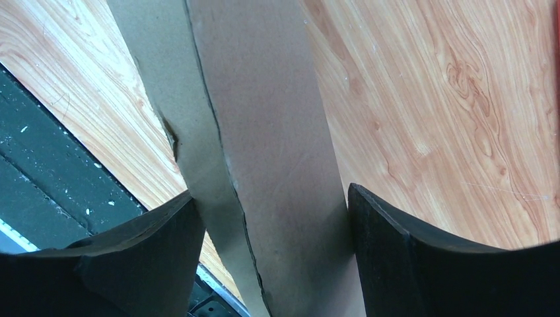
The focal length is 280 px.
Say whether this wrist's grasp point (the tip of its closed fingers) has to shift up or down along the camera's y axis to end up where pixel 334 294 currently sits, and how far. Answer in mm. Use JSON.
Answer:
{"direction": "down", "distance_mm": 48}

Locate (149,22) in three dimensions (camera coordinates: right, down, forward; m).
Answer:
(-0.041, -0.043, 0.090)

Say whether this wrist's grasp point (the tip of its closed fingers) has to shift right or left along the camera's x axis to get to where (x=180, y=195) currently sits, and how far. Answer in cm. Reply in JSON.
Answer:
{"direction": "left", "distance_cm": 3.6}

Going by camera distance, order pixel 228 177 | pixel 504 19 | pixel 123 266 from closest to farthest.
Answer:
1. pixel 123 266
2. pixel 228 177
3. pixel 504 19

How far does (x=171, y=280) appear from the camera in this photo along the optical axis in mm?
98

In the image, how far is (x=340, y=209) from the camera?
13.6cm

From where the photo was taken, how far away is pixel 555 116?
33.2cm

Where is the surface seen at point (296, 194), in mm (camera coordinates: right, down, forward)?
(8, 16, 117)

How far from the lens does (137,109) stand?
27.9cm

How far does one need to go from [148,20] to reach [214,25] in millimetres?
21

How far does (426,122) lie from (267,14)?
273 millimetres

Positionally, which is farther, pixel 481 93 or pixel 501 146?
pixel 501 146

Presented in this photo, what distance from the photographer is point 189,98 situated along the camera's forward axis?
0.311 feet

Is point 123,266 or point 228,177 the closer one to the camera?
point 123,266

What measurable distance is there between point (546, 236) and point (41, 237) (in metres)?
0.635

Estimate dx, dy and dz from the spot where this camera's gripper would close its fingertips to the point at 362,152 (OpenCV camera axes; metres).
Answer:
(0.102, -0.023, 0.171)

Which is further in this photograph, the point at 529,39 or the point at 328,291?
the point at 529,39

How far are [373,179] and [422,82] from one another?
0.119m

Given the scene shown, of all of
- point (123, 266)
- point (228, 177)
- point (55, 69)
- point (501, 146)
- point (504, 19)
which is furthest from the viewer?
point (501, 146)

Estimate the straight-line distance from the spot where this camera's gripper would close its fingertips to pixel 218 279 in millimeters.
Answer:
255

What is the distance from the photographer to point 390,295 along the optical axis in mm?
88

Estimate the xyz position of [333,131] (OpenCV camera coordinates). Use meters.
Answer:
(0.061, -0.027, 0.308)

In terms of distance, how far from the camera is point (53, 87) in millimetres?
264

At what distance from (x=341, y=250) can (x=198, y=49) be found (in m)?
0.107

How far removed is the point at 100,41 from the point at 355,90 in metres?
0.250

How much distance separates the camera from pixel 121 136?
0.934 feet

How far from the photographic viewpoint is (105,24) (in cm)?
25.2
